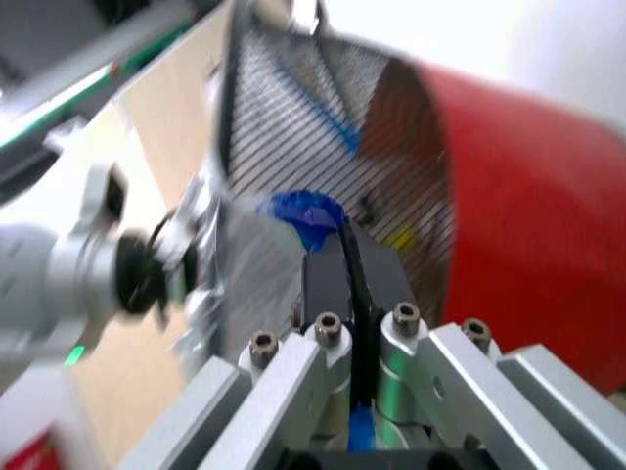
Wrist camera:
**Question:** camera to the spot at pixel column 82, row 216 longer than camera to the spot at pixel column 439, row 53?
**Answer:** no

**Question:** Please estimate how far the spot at pixel column 101, row 251 lies from the spot at pixel column 82, row 216. Round it. Tell me briefly.
**Answer:** Roughly 3 centimeters in a straight line.

**Question:** What distance separates the spot at pixel column 101, row 251 from the camera? Round it. Tell me briefly.
**Answer:** 32 centimeters, roughly.

**Question:** depth of the spot at pixel column 97, row 221
Round it. Tell me briefly.
**Answer:** Depth: 33 centimeters.

**Question:** In the actual world, the spot at pixel column 439, row 53 is how far from the spot at pixel column 78, row 244? Round it. Tell me briefly.
**Answer:** Roughly 58 centimeters.

**Question:** depth of the spot at pixel column 78, row 244
Round it. Tell me briefly.
**Answer:** It's 31 centimeters away.

